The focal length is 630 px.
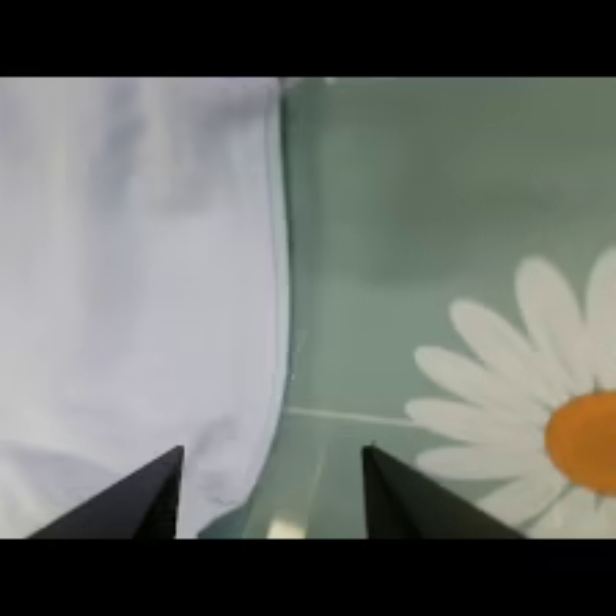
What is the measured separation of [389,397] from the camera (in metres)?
0.22

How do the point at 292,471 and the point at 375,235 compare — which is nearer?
the point at 375,235

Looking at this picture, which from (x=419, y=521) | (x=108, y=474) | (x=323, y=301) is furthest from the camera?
(x=108, y=474)

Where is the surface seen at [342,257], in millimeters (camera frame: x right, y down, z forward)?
(23, -27, 197)

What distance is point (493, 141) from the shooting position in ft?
0.52

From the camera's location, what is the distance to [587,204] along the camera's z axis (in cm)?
15.7

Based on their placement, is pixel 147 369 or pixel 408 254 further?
pixel 147 369

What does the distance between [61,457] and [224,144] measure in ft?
0.68

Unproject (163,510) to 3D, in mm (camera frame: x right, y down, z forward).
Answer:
(-28, 45, 168)

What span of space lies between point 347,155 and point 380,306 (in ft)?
0.16

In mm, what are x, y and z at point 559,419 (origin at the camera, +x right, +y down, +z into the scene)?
(89, 23, 192)

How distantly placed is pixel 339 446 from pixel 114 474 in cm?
13.2

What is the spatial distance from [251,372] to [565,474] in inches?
4.39

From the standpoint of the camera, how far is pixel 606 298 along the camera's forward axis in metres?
0.17

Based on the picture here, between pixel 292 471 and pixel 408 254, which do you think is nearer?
pixel 408 254

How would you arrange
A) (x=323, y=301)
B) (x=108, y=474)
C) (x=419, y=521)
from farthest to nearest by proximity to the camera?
(x=108, y=474) > (x=323, y=301) > (x=419, y=521)

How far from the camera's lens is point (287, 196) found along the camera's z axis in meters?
0.20

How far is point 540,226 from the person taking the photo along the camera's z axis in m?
0.17

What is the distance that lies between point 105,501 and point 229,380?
10.3cm

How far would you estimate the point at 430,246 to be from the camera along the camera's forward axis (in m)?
0.18

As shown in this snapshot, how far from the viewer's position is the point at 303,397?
0.775 ft

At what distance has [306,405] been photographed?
9.37 inches
